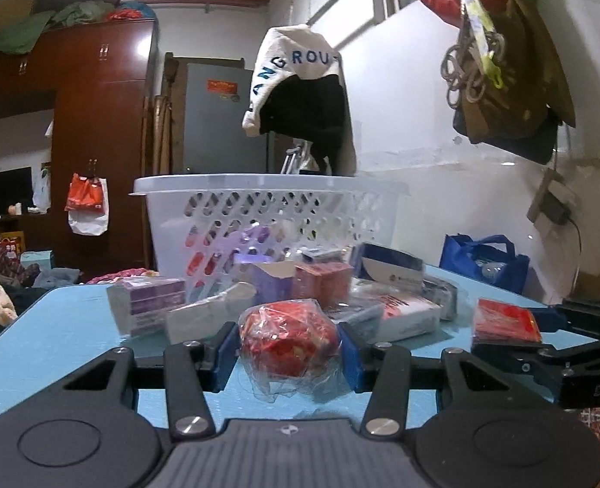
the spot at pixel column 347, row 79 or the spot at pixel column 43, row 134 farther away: The spot at pixel column 43, row 134
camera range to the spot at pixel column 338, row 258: 27 cm
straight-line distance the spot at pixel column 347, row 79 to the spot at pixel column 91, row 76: 197 cm
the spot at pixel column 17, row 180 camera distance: 197 cm
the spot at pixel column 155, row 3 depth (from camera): 233 cm
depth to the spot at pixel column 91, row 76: 188 cm
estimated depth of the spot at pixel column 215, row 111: 260 cm
